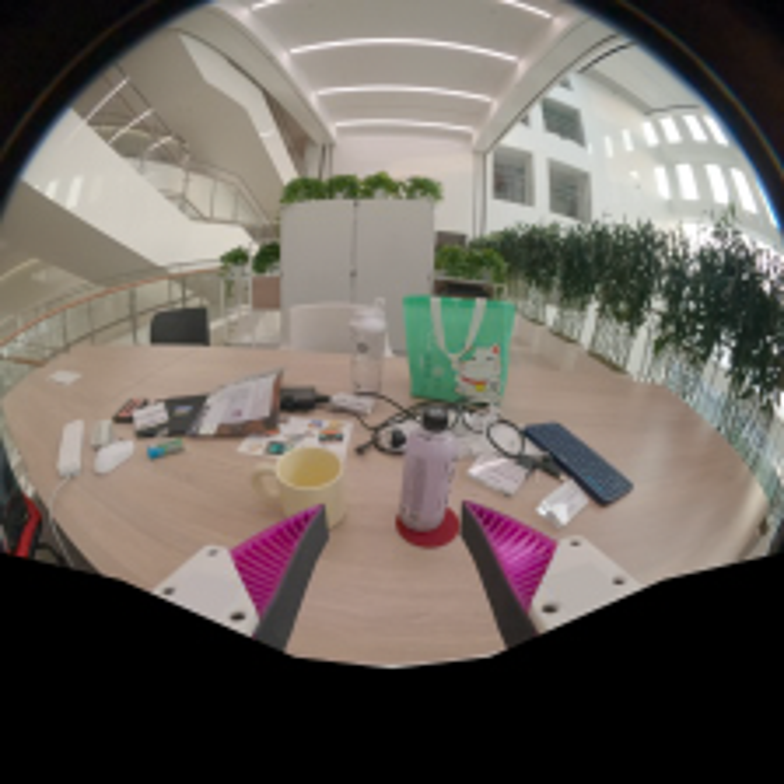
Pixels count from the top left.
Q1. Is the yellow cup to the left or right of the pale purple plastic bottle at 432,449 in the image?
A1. left

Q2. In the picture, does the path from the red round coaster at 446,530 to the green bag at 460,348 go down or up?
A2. up

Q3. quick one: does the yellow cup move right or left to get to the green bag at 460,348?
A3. right

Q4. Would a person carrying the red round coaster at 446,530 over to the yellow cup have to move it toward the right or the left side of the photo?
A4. left

